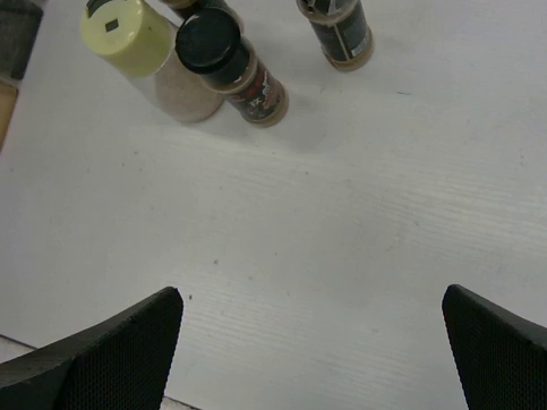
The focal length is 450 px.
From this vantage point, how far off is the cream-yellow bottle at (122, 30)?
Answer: 27 cm
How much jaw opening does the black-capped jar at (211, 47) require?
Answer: 4 cm
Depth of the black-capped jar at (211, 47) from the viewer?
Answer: 25 cm
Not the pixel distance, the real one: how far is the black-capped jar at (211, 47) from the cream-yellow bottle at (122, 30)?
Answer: 6 cm
